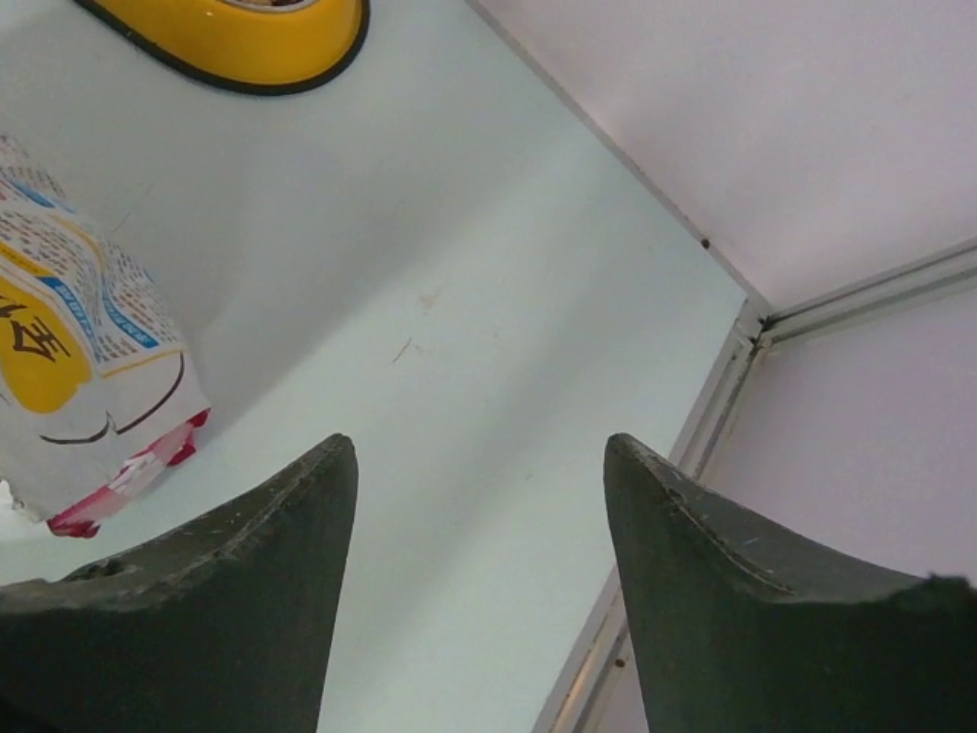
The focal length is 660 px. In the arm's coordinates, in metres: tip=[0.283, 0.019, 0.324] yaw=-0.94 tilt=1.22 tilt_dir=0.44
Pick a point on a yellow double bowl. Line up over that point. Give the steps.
Yellow double bowl: pixel (257, 46)
Where the gripper would land: (261, 524)
Error right in the image ≈ -0.036 m
Error up in the image ≈ 0.337 m
Image right, in the arm's axes = (cos(yaw), sin(yaw)) = (cos(-0.94), sin(-0.94)) = (0.590, -0.808)
Image up, in the arm's axes = (-sin(yaw), cos(yaw)) = (0.808, 0.590)
Move = error right * image right + error up * image up = -0.036 * (0.590, -0.808) + 0.337 * (0.808, 0.590) = (0.251, 0.228) m
New position = tip + move = (0.283, 0.019) + (0.251, 0.228) = (0.534, 0.247) m
Length of the move = sqrt(0.251^2 + 0.228^2) = 0.339 m
Lined up already (within 0.02 m)? 0.339 >= 0.02, so no
